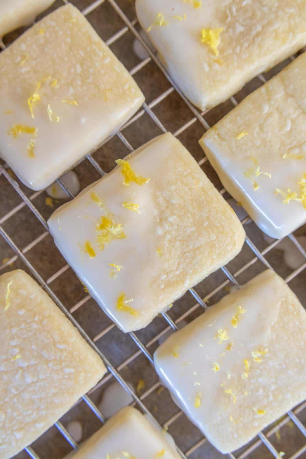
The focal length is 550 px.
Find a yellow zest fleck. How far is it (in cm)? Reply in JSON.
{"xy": [108, 231], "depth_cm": 17.2}
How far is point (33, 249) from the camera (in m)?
0.19
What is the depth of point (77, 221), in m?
0.17
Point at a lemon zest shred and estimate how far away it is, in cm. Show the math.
Location: (130, 174)
Edges: (116, 160), (143, 184)
Size in the image = √((143 - 116)² + (184 - 160)²) = 36 px
Real size ≈ 1.1 cm
Depth = focal length · real size / size in the image = 550 · 1.1 / 36 = 16.8 cm
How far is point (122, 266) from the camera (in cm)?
17.3
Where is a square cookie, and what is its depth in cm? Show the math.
Location: (147, 232)
Edges: (86, 286), (207, 178)
Size in the image = √((207 - 86)² + (286 - 178)²) = 162 px
Real size ≈ 5.1 cm
Depth = focal length · real size / size in the image = 550 · 5.1 / 162 = 17.3 cm
